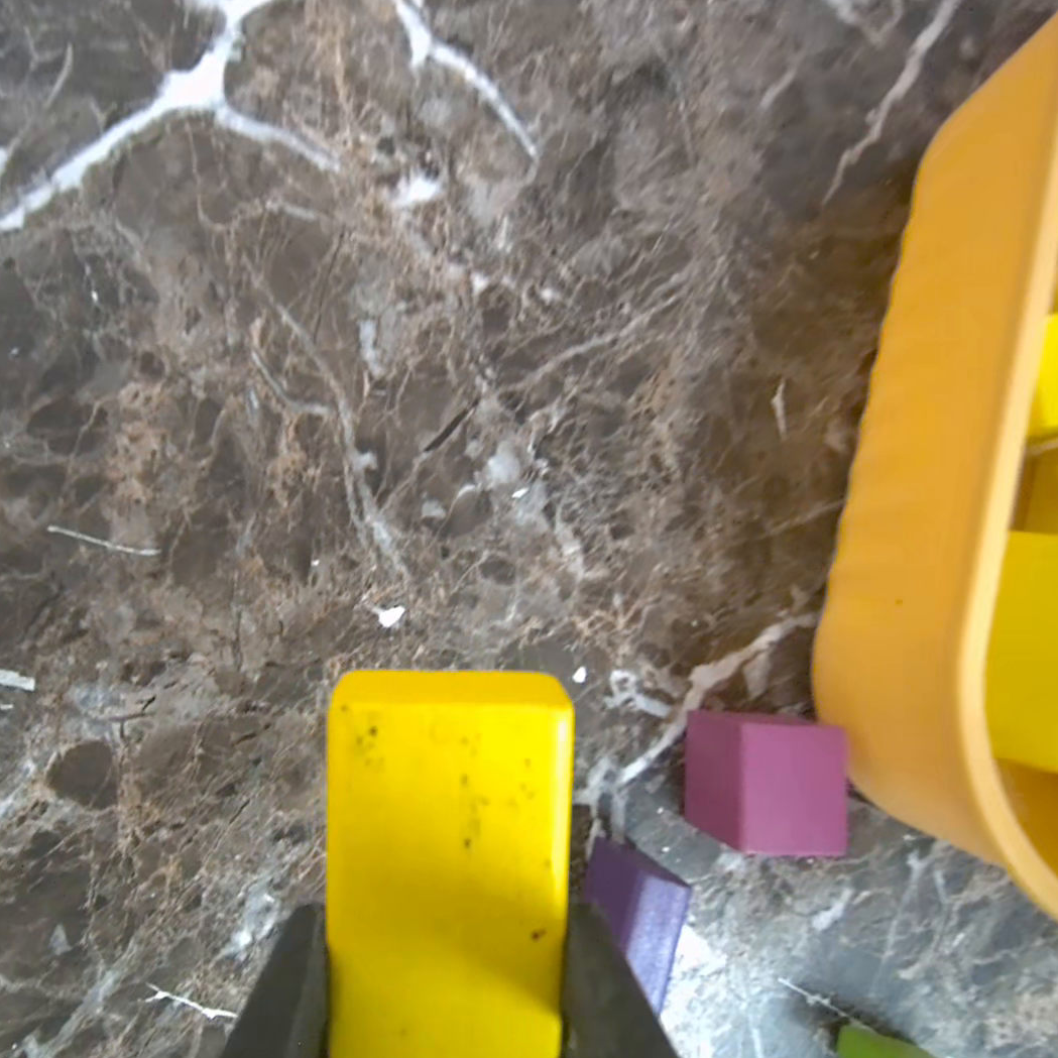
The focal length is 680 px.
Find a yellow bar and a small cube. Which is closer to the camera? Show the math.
Yellow bar: pixel (447, 746), depth ≈ 8.1 cm
Small cube: pixel (763, 763), depth ≈ 17.0 cm
Comparison: 8.1 < 17.0
Closer to the camera: yellow bar
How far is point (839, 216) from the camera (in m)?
0.22
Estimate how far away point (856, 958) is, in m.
0.20
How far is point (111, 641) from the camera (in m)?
0.17
